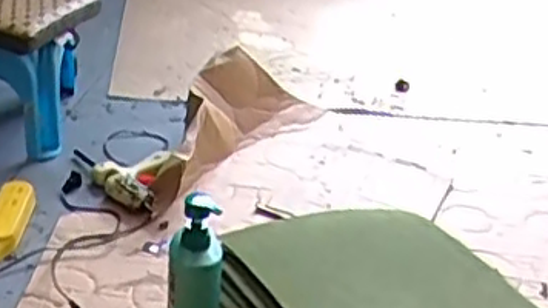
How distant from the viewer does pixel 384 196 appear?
5.370ft

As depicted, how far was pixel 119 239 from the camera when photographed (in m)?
1.393

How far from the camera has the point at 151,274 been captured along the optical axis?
4.323ft

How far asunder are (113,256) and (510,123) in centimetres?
99.3

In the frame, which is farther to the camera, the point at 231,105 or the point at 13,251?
the point at 231,105

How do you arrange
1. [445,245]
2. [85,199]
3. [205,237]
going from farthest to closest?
[85,199], [445,245], [205,237]

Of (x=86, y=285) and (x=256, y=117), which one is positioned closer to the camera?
(x=86, y=285)

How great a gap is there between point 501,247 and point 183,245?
68.4cm

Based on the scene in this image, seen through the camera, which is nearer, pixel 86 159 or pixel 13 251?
pixel 13 251

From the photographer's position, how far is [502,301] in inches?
44.90

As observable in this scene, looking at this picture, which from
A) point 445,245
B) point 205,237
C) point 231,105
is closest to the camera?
point 205,237

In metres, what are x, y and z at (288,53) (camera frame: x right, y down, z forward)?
(0.036, -0.253, 2.199)

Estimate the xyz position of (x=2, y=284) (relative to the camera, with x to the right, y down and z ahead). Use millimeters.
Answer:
(-394, 189, 1253)

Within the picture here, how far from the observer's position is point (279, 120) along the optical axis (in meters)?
1.742

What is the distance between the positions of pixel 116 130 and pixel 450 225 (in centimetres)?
65.8

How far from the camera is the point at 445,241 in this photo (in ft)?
4.044

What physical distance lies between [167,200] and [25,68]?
34.9 cm

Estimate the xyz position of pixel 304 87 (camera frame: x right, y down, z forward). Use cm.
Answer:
(6.7, -15.0, 196.0)

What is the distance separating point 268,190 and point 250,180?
0.043 metres

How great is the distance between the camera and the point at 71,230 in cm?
138.1

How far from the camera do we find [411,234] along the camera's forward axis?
4.101ft

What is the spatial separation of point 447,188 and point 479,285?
48.9 cm

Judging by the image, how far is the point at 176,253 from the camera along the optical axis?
1.041 meters
